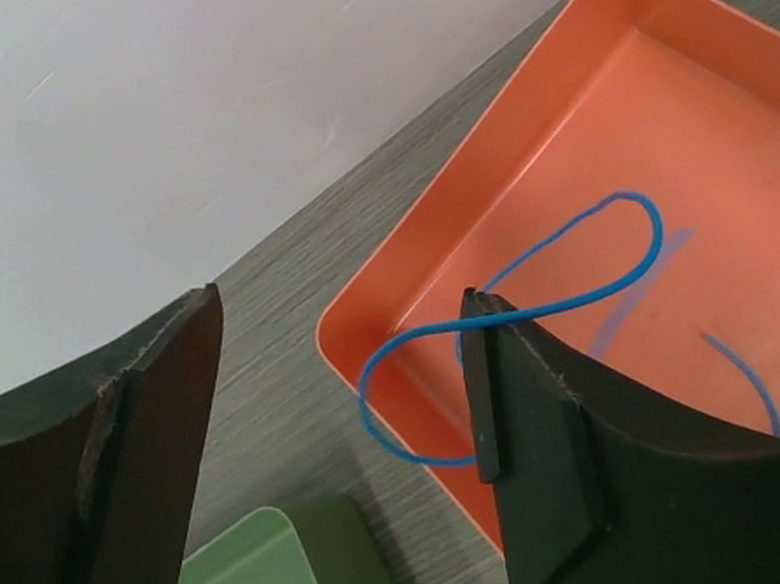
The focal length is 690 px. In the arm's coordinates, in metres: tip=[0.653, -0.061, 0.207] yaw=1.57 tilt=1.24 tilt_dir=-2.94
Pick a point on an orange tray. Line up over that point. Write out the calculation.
Orange tray: at (768, 149)
Where the gripper would land: (556, 379)
Gap right in the picture: about 0.093 m
Gap up in the picture: about 0.085 m
Picture right, in the arm's axes = (cos(yaw), sin(yaw)) = (cos(1.57), sin(1.57)) = (0.001, 1.000)
Picture up, in the arm's axes = (-sin(yaw), cos(yaw)) = (-1.000, 0.001)
Move = gap right * picture right + gap up * picture up = 0.093 * (0.001, 1.000) + 0.085 * (-1.000, 0.001) = (-0.085, 0.093) m
Target = tip + move = (0.653, -0.061) + (-0.085, 0.093) = (0.568, 0.032) m
Distance to move = sqrt((-0.085)^2 + 0.093^2) = 0.126 m
Lined up to begin with (within 0.02 m)? 0.126 >= 0.02, so no
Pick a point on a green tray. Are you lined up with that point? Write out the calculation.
Green tray: at (322, 556)
Where the gripper would land: (556, 379)
Gap right in the picture: about -0.090 m
Gap up in the picture: about -0.071 m
Picture right, in the arm's axes = (cos(yaw), sin(yaw)) = (cos(1.57), sin(1.57)) = (0.001, 1.000)
Picture up, in the arm's axes = (-sin(yaw), cos(yaw)) = (-1.000, 0.001)
Move = gap right * picture right + gap up * picture up = -0.090 * (0.001, 1.000) + (-0.071) * (-1.000, 0.001) = (0.071, -0.090) m
Target = tip + move = (0.653, -0.061) + (0.071, -0.090) = (0.724, -0.151) m
Distance to move = sqrt(0.071^2 + (-0.090)^2) = 0.115 m
Lined up (within 0.02 m)? 0.115 >= 0.02, so no
